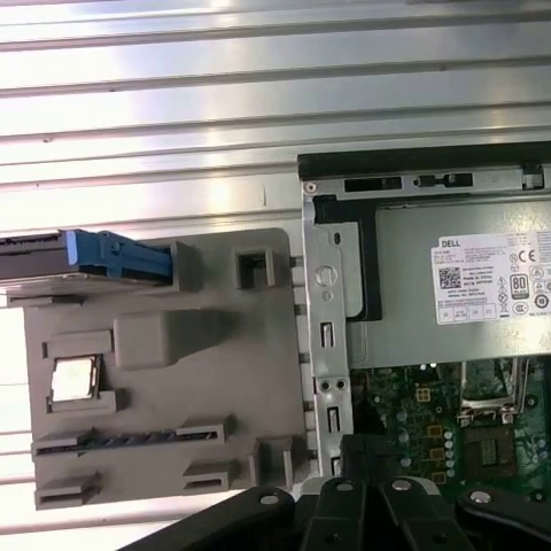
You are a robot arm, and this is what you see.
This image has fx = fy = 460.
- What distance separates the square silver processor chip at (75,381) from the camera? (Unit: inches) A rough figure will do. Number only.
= 14
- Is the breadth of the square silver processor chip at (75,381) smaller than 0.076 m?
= yep
